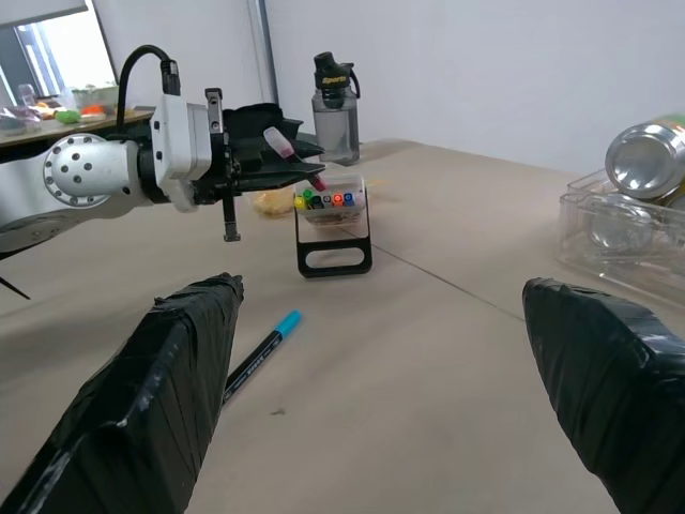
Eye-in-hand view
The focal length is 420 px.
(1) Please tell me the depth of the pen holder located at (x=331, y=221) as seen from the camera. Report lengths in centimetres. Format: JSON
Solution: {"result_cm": 42.7}
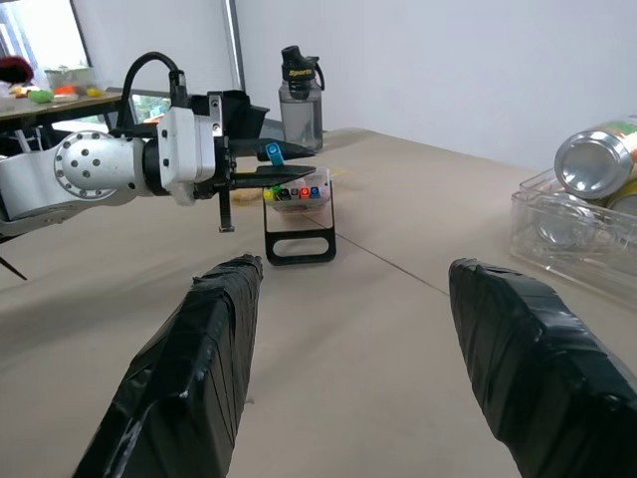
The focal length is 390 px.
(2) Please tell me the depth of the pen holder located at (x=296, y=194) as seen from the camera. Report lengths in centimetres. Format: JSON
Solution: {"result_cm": 40.2}
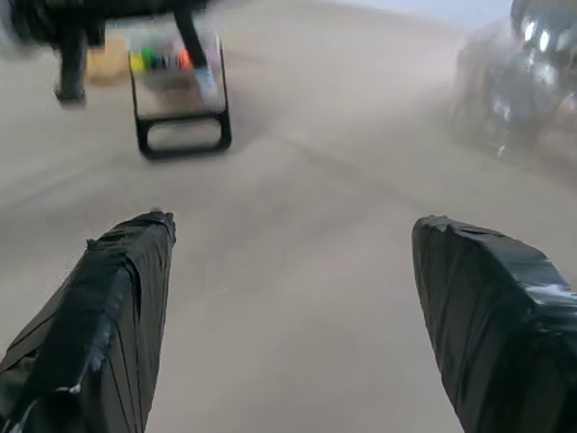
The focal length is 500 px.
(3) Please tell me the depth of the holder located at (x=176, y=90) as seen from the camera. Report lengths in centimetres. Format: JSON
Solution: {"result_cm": 38.7}
